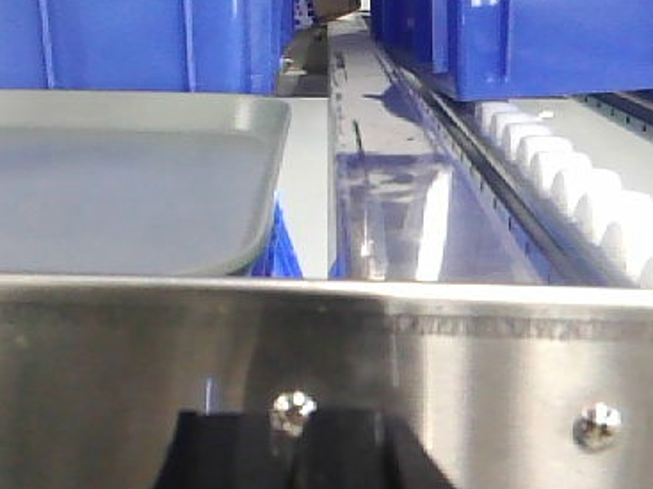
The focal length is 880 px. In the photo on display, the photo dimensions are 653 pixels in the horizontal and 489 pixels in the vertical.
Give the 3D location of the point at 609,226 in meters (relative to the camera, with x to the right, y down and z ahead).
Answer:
(0.098, -0.006, 0.311)

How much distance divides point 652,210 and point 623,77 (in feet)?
0.848

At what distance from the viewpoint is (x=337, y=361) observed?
0.134m

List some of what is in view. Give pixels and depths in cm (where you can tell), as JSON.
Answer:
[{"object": "grey tray", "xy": [66, 189], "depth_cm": 31.1}, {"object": "steel lip", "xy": [244, 404]}]

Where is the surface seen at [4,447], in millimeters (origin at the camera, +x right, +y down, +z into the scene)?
(-50, 32, 135)

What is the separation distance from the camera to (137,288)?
0.140 m

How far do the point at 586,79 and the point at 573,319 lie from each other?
44.6cm

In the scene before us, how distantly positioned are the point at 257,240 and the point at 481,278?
0.299 ft

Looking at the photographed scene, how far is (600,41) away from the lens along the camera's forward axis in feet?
1.779

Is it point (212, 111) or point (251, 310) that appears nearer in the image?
point (251, 310)

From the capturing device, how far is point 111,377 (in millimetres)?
136

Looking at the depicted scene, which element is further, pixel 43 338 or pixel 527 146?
pixel 527 146

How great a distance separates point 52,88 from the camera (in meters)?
0.409

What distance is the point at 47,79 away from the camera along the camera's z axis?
41.1 cm

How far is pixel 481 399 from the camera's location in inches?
5.29

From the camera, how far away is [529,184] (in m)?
0.405

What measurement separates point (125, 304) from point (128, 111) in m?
0.286

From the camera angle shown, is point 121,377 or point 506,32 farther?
point 506,32
